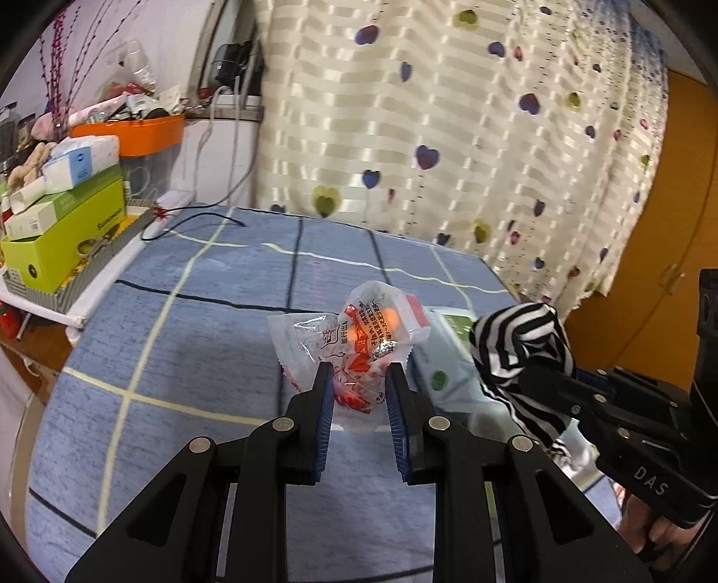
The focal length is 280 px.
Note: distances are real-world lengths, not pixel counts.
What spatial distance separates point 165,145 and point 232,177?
21.0cm

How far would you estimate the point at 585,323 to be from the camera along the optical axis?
863mm

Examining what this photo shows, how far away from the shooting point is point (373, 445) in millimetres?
247

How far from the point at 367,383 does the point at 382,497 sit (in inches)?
6.67

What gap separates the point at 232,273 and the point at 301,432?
1.176 feet

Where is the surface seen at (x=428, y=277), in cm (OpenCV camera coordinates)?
(14.3, -4.7, 54.3)

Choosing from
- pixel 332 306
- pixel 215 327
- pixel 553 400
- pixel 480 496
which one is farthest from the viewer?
pixel 332 306

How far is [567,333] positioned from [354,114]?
1164 mm

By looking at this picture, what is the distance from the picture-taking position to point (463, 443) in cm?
6.7

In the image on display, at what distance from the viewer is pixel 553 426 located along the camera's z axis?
0.368 feet

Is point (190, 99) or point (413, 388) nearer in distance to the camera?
point (413, 388)

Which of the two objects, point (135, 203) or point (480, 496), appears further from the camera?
point (135, 203)

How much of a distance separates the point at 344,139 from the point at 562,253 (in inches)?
33.93

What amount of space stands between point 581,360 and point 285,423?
4.161 feet

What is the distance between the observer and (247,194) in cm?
59.6

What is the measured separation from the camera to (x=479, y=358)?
134mm

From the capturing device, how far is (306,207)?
0.613m

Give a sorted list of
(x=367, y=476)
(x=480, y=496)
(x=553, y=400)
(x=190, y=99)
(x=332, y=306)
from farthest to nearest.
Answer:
1. (x=190, y=99)
2. (x=332, y=306)
3. (x=367, y=476)
4. (x=553, y=400)
5. (x=480, y=496)

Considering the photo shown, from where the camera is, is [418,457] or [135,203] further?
[135,203]

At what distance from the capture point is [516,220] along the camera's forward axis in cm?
72.8

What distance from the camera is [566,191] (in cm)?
68.3

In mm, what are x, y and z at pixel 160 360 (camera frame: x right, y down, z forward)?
(-213, 64, 241)

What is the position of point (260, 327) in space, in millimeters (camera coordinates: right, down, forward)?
(-118, 32, 323)
